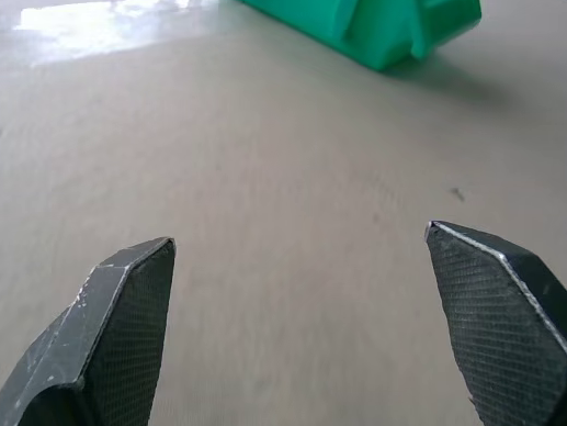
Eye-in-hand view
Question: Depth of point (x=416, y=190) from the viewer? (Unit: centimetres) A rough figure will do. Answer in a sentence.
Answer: Point (x=416, y=190) lies at roughly 21 centimetres from the camera.

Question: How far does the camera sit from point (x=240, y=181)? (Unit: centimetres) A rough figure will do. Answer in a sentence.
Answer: From where the picture was taken, point (x=240, y=181) is about 18 centimetres away.

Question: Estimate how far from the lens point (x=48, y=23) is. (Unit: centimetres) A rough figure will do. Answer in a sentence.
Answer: Point (x=48, y=23) is at a depth of 24 centimetres.

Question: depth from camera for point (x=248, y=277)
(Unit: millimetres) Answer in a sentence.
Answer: From the viewpoint of this photo, point (x=248, y=277) is 145 millimetres away.

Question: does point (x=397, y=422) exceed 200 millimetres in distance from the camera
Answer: no

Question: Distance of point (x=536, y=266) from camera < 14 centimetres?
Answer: yes

